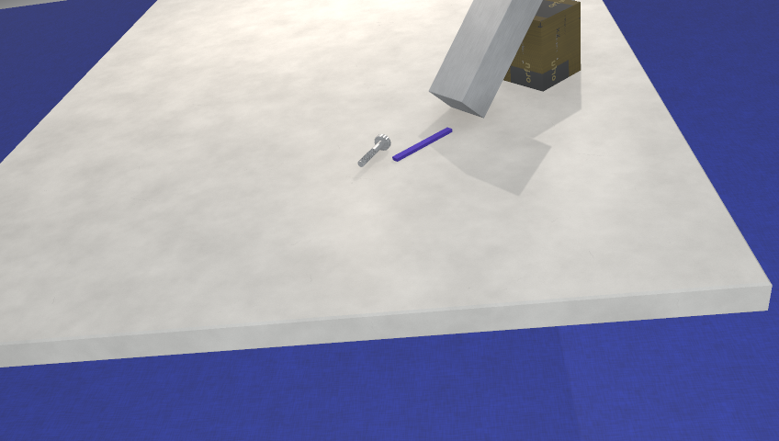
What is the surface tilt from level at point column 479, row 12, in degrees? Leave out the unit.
44
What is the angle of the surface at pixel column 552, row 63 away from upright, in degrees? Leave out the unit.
0
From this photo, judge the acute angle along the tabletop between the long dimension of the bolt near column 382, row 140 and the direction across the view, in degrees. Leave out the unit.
62
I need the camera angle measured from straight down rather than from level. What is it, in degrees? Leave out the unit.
57
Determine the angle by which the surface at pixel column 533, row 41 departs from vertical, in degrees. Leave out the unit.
0
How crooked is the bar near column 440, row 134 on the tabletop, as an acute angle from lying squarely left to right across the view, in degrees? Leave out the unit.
40
